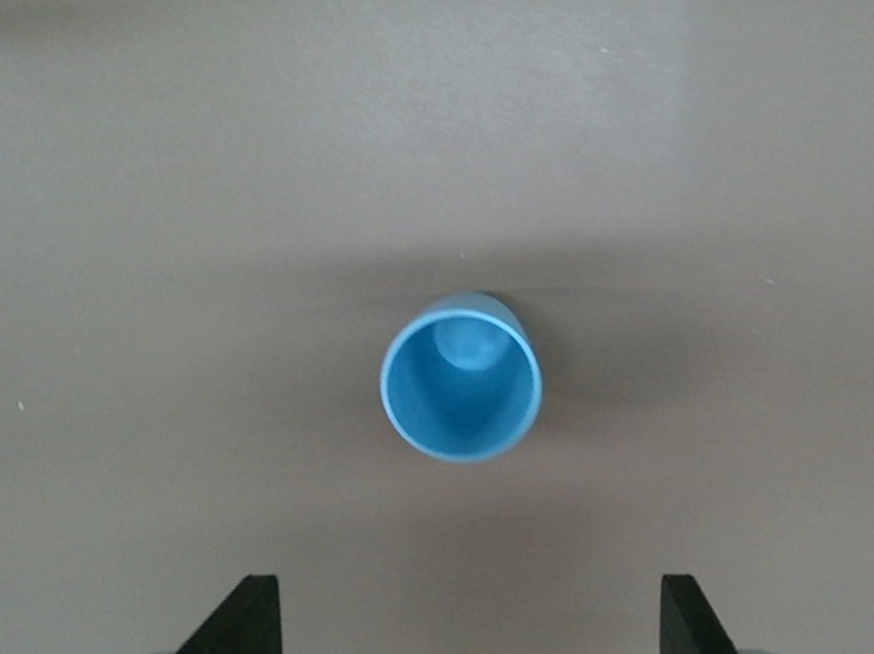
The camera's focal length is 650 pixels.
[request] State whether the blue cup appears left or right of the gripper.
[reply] left
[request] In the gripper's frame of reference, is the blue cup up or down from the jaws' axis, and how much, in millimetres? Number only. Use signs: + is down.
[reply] -22
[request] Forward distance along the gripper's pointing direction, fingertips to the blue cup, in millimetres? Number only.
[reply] 259
